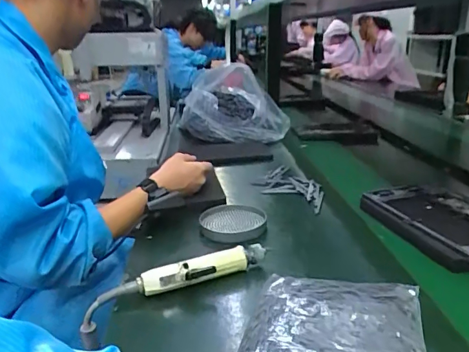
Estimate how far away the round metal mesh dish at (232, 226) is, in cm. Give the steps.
Edges: (199, 224), (266, 224)
Physical span ≈ 11.8 cm
Span in pixels = 266 − 199 = 67 px
Focal length ≈ 420 px
Distance from the camera = focal length × physical span / span in pixels = 420 × 11.8 / 67 = 74.0 cm
